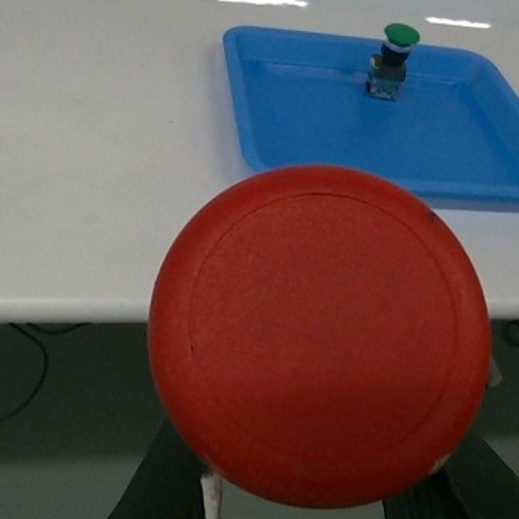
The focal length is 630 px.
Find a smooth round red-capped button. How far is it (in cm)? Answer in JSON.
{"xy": [319, 328], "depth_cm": 6.7}
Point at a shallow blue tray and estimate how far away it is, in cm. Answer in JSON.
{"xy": [457, 137], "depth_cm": 67.7}
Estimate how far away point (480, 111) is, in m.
0.71
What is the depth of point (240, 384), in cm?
6.5
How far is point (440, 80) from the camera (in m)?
0.74
